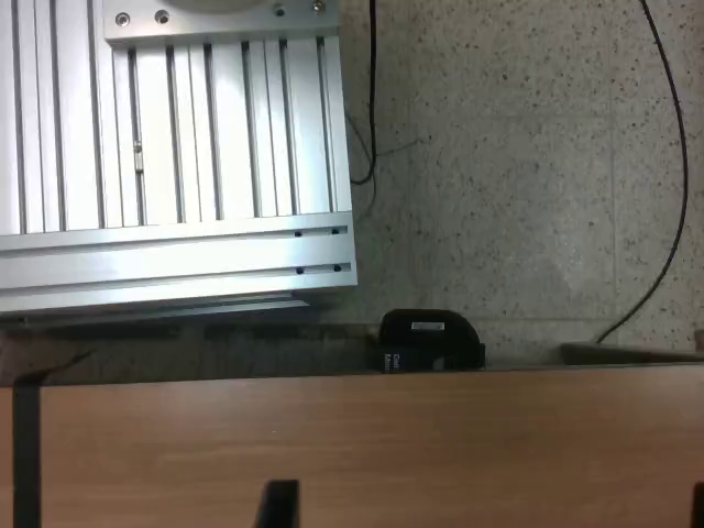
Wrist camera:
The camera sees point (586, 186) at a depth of 1.340 m.
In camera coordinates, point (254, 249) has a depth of 0.521 m.
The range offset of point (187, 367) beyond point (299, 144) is 0.772 m.
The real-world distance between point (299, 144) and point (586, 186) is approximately 0.950 m.
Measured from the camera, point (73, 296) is 0.519 m away.
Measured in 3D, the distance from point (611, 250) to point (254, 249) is 1.005 m.
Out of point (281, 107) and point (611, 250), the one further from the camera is point (611, 250).
